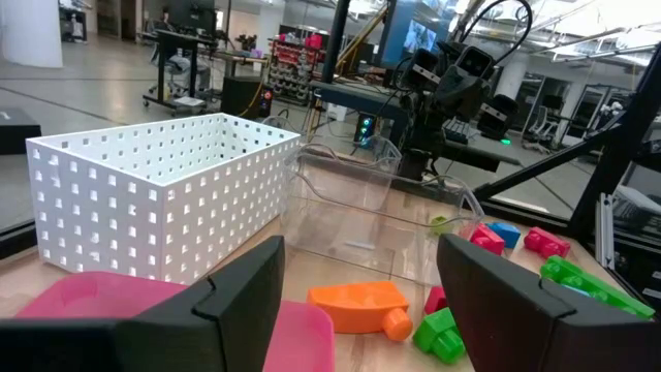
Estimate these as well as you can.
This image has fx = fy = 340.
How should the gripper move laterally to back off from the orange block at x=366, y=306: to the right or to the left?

Left.

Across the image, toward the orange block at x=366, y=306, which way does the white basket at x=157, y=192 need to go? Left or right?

Right.

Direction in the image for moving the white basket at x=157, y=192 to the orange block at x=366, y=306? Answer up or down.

Down.

